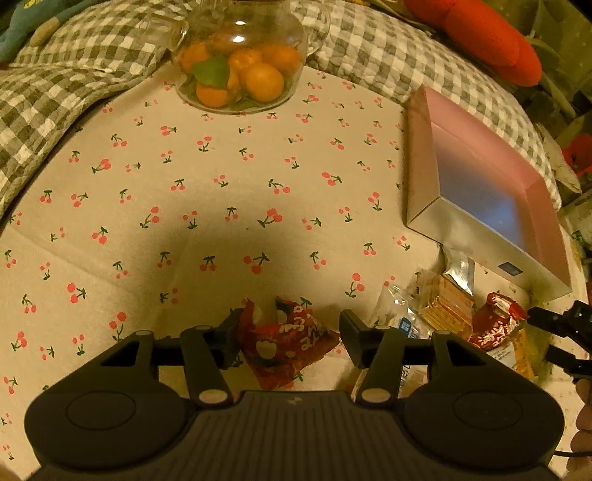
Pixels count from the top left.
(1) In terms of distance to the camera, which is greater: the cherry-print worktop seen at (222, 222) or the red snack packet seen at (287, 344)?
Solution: the cherry-print worktop
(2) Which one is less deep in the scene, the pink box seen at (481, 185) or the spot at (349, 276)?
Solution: the spot at (349, 276)
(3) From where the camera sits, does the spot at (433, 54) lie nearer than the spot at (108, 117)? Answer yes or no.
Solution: no
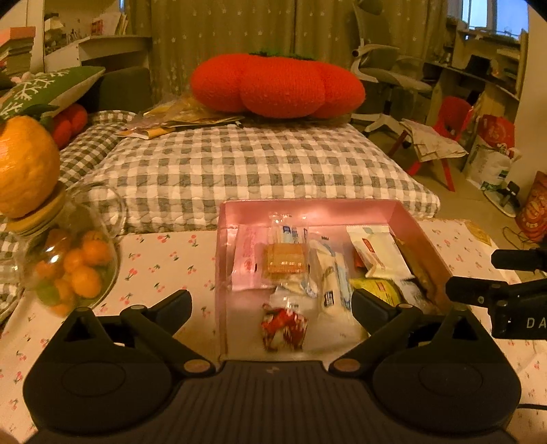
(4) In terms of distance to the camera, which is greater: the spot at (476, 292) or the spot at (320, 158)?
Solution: the spot at (320, 158)
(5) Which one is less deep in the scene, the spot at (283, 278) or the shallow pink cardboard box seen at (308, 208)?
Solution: the spot at (283, 278)
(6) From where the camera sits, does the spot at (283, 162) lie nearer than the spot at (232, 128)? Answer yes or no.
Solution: yes
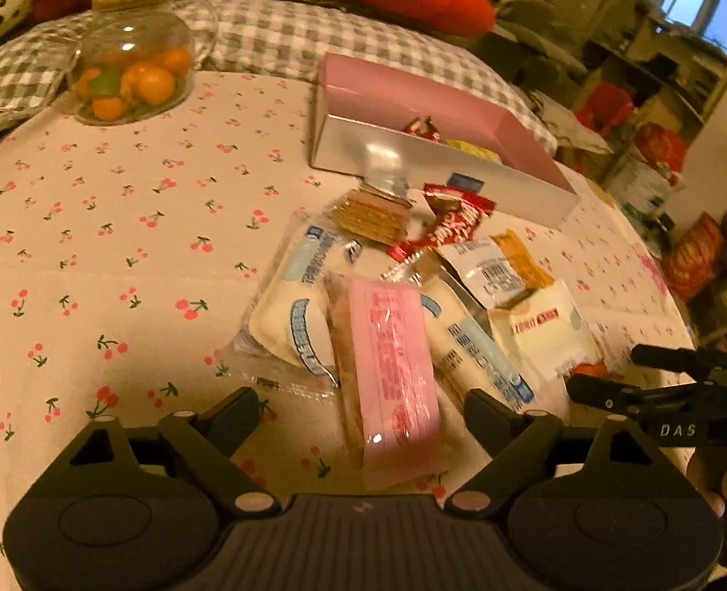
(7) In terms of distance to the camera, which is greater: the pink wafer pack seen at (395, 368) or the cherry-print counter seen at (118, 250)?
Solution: the cherry-print counter
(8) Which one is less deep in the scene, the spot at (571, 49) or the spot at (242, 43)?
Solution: the spot at (242, 43)
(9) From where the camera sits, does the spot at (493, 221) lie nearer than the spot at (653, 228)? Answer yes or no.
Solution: yes
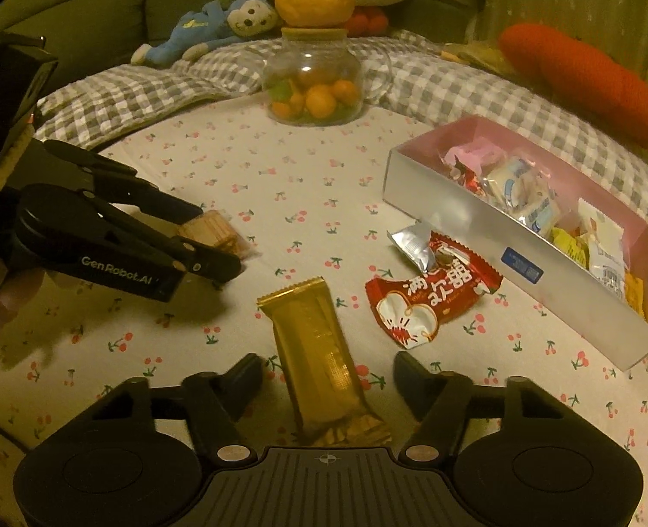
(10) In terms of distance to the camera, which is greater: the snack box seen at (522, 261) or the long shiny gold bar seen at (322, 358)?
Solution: the snack box
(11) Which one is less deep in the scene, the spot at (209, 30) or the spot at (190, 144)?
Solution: the spot at (190, 144)
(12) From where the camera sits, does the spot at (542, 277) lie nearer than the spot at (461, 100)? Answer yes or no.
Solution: yes
